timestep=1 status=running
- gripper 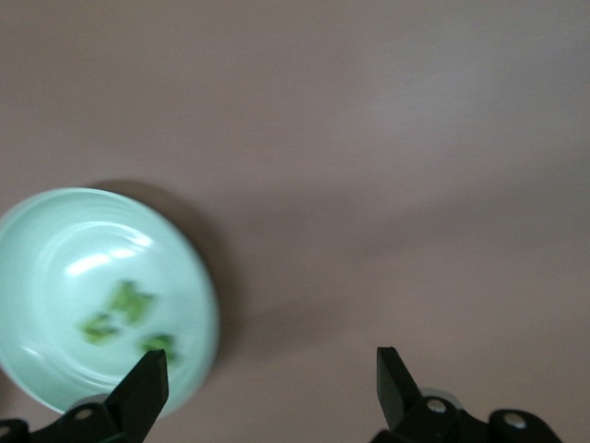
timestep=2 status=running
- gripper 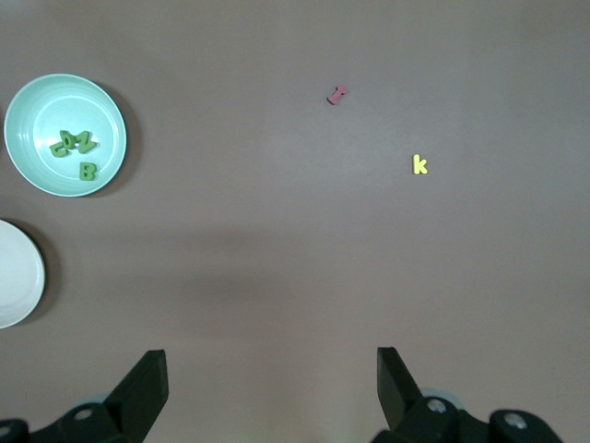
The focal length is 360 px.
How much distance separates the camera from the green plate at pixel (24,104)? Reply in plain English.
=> 58.5 centimetres or so.
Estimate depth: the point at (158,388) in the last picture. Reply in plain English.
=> 13.9 centimetres.
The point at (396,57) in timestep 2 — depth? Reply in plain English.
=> Looks like 60.1 centimetres.
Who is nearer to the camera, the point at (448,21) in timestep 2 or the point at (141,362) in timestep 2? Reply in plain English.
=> The point at (141,362) in timestep 2 is closest.
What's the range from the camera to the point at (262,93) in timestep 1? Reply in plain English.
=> The camera is 27.1 centimetres from the point at (262,93) in timestep 1.
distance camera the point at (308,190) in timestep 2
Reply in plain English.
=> That's 62.5 centimetres.
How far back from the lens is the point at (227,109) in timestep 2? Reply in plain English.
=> Its depth is about 60.9 centimetres.
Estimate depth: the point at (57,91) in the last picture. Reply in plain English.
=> Depth: 59.1 centimetres.
